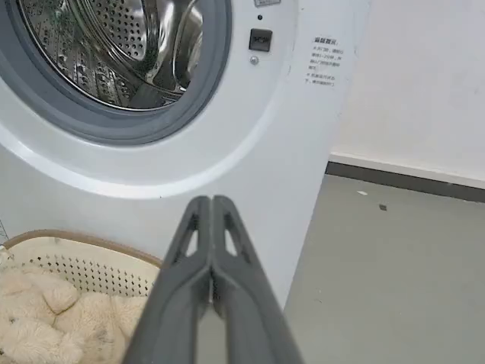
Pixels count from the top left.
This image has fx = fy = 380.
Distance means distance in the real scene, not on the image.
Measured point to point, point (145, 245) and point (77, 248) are eleven centimetres apart.
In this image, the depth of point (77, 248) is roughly fifty-nine centimetres.
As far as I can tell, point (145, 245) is fifty-nine centimetres from the camera.
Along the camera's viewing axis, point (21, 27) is fifty centimetres out.
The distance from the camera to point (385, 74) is eighty-eight centimetres.
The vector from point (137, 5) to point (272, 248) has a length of fifty-eight centimetres.
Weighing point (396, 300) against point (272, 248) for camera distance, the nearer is point (272, 248).
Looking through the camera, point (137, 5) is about seventy-seven centimetres away.
